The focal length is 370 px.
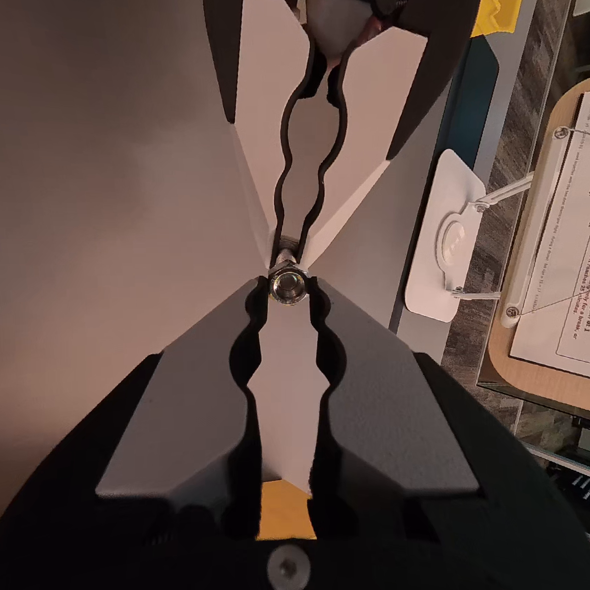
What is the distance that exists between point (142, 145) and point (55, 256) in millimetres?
92

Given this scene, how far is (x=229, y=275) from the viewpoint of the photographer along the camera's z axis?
1.029 feet

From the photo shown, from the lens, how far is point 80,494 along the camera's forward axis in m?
0.06

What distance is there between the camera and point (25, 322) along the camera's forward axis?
223mm

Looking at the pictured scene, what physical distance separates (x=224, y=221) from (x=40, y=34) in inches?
5.93

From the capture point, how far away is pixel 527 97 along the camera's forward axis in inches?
98.24

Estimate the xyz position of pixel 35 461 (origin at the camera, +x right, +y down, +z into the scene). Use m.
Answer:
(-0.170, 0.109, 0.236)

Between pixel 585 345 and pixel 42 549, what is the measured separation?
1.491ft

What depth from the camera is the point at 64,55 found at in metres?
0.22

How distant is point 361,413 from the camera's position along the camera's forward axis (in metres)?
0.08

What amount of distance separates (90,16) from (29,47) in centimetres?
4.2

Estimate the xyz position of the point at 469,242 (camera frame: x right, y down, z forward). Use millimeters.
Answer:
(274, -81, 590)

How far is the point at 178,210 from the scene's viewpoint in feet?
0.91

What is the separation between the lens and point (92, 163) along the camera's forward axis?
0.773ft

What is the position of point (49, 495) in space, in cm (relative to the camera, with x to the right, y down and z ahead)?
(-4.2, 3.4, 6.1)

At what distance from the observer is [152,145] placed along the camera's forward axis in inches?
10.16

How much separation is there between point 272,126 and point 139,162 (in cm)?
14.8
